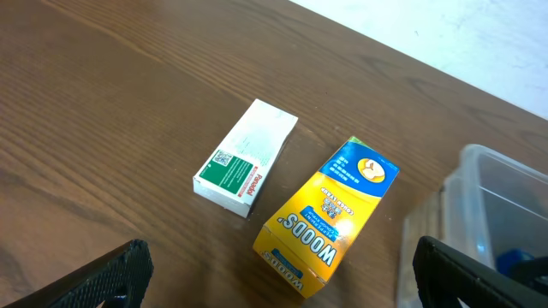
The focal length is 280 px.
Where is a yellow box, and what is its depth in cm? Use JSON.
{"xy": [309, 233], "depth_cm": 19.8}
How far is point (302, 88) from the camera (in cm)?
37.8
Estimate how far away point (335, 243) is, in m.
0.197
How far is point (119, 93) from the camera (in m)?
0.289
